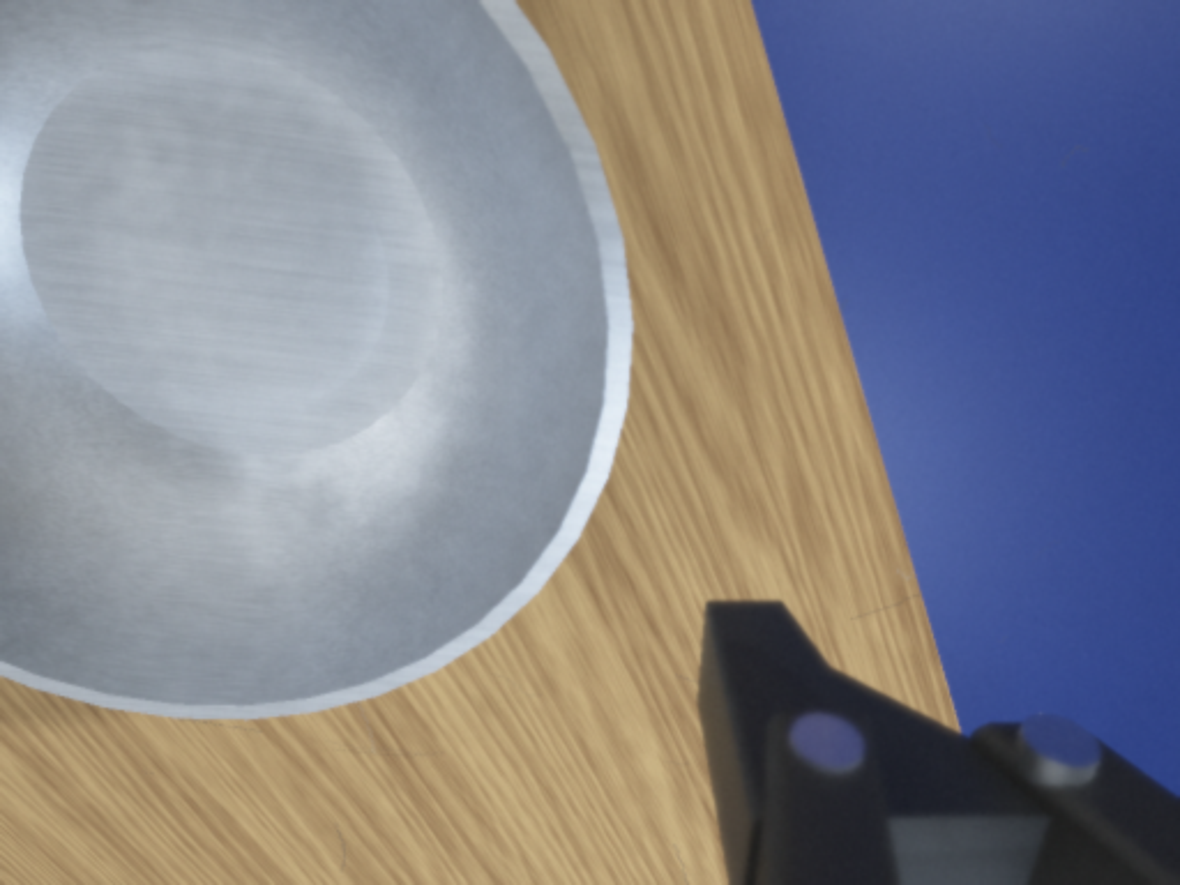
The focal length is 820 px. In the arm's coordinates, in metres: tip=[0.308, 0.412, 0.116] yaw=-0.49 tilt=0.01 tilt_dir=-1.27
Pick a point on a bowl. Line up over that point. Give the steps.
Bowl: at (291, 344)
Spot straight below the gripper: (399, 348)
Offset right in the image ≈ -0.018 m
Offset up in the image ≈ 0.000 m
Image right, in the arm's axes = (cos(yaw), sin(yaw)) = (cos(-0.49), sin(-0.49)) = (0.882, -0.471)
Image up, in the arm's axes = (-sin(yaw), cos(yaw)) = (0.471, 0.882)
Move = offset right * image right + offset up * image up = -0.018 * (0.882, -0.471) + 0.000 * (0.471, 0.882) = (-0.016, 0.008) m
Target = tip + move = (0.308, 0.412) + (-0.016, 0.008) = (0.292, 0.420) m
Length of the move = sqrt((-0.016)^2 + 0.008^2) = 0.018 m
Lined up before moving (within 0.02 m)? 0.018 < 0.02, so yes
